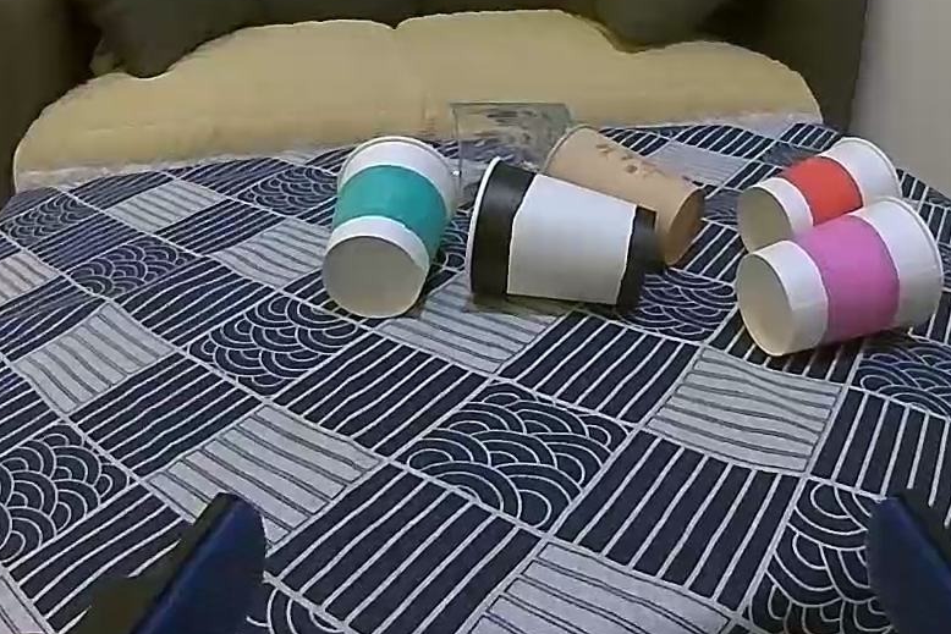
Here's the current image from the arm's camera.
> Is the teal-banded cup @ (394, 187) more than 2 centimetres in width? Reply YES or NO.
YES
> Tell me how far into the scene the teal-banded cup @ (394, 187) sits, measured from the camera. Tell me briefly.
Measured from the camera, the teal-banded cup @ (394, 187) is 39.6 centimetres away.
> depth of the brown cup @ (583, 159)
Tell me briefly.
In this image, the depth of the brown cup @ (583, 159) is roughly 44.6 centimetres.
